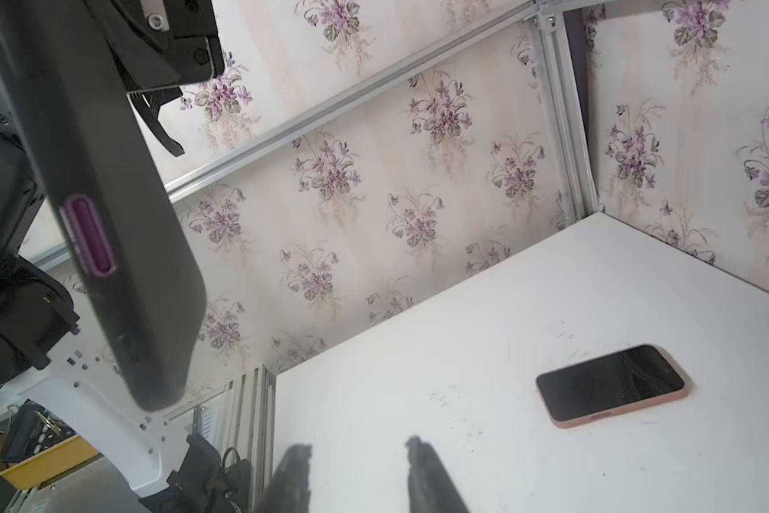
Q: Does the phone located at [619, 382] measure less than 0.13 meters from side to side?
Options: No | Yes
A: Yes
